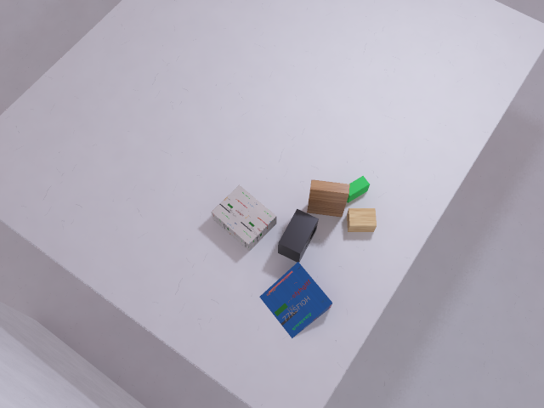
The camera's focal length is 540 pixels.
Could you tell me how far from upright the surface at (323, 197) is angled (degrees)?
0
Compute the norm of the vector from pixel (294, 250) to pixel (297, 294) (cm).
9
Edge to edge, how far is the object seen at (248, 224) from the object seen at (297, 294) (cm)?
9
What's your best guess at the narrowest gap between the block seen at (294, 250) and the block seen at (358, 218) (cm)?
7
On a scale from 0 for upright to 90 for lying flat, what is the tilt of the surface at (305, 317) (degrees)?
68
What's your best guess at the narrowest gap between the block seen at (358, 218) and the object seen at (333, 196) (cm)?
1
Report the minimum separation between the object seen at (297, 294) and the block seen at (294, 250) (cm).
1
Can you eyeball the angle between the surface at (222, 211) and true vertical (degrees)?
90
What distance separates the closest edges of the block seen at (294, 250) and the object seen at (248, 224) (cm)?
3
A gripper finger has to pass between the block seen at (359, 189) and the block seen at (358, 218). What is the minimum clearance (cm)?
3
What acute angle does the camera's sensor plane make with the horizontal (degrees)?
24
